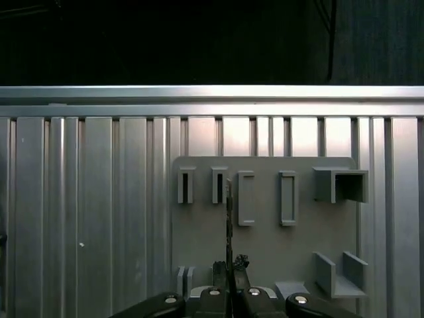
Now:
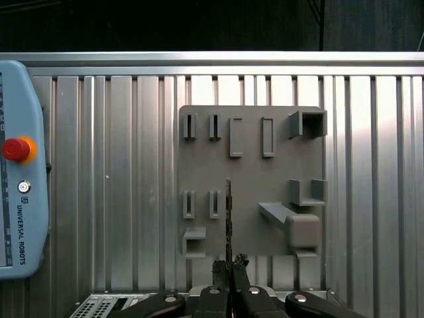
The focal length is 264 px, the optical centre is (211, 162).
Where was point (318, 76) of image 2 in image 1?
[351, 117]
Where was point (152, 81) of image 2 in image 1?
[138, 123]
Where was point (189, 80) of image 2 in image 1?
[185, 122]
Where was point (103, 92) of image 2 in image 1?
[76, 138]
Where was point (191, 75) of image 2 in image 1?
[188, 117]
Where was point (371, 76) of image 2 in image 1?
[418, 117]
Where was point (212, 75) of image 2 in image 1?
[216, 116]
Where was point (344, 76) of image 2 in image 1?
[384, 117]
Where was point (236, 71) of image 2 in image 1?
[246, 112]
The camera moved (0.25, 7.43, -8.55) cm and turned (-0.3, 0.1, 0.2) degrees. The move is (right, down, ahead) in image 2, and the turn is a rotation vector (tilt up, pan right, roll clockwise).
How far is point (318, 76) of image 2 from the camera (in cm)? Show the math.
Same point in image 1: (351, 117)
Lens distortion: small
Without the rotation = (351, 117) rotated by (0.3, -0.1, -0.2) degrees = (350, 115)
Parallax in y = 115 - 76 = 39 px
Pixels from centre = 115 - 162 = -47 px
Depth = (focal length · move down - pixels from centre · move ahead) / parallax = (264 · 7.43 - (-47) · (-8.55)) / 39 = (1961.52 - 401.85) / 39 = 1559.67 / 39 = 40.0 cm
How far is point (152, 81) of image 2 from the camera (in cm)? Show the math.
Same point in image 1: (138, 123)
Lens distortion: small
Without the rotation = (138, 123) rotated by (0.3, -0.1, -0.2) degrees = (137, 122)
Parallax in y = 122 - 81 = 41 px
Pixels from centre = 122 - 162 = -40 px
Depth = (focal length · move down - pixels from centre · move ahead) / parallax = (264 · 7.43 - (-40) · (-8.55)) / 41 = (1961.52 - 342) / 41 = 1619.52 / 41 = 39.5 cm
